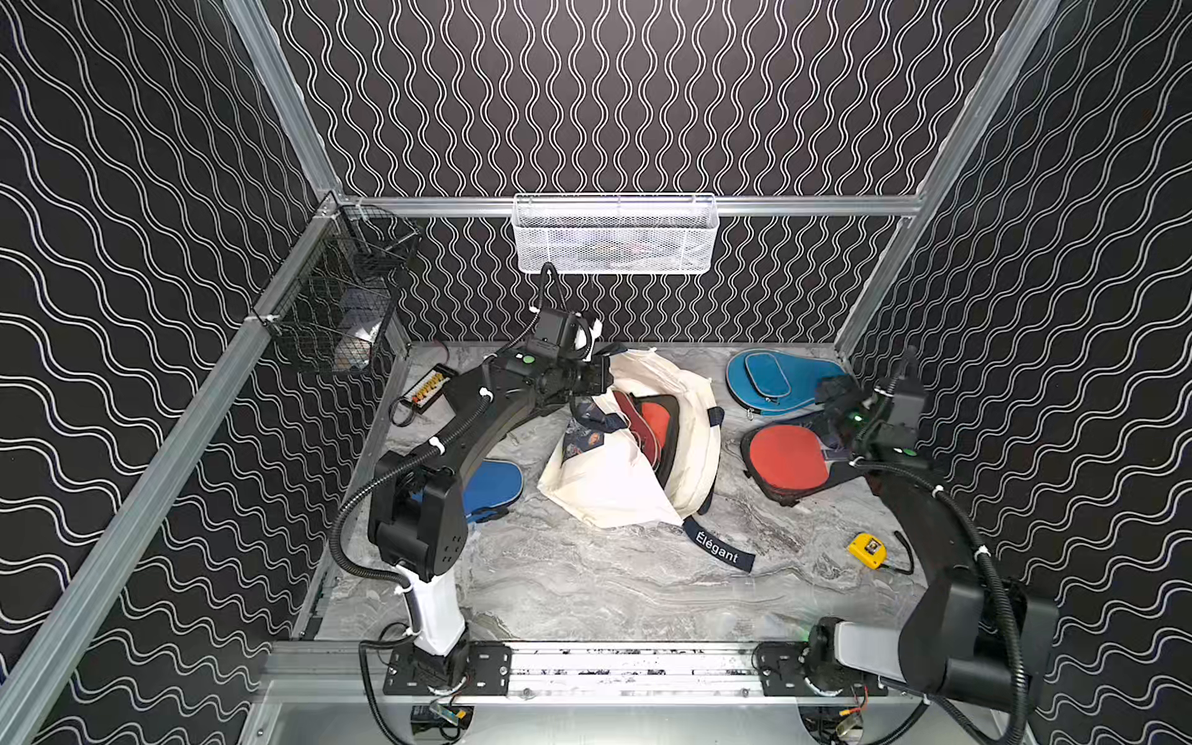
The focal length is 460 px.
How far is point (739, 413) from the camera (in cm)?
109.8
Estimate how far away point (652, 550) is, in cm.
89.1
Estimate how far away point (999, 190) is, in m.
0.782
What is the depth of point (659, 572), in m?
0.864
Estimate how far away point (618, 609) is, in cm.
82.3
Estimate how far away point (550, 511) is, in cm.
93.9
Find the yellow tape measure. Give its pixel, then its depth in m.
(869, 549), 0.866 m
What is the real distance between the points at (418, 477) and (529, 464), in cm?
50.4
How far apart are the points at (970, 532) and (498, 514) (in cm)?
74.4
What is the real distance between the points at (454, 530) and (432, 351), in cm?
80.9
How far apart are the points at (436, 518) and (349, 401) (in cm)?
68.0
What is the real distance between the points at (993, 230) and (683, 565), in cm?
79.5
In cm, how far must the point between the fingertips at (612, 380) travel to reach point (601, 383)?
11.2
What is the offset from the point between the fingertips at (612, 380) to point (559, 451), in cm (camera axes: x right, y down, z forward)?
-10.6, 14.2, 7.5
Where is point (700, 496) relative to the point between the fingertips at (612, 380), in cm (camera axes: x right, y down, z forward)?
15.9, 21.2, -3.5
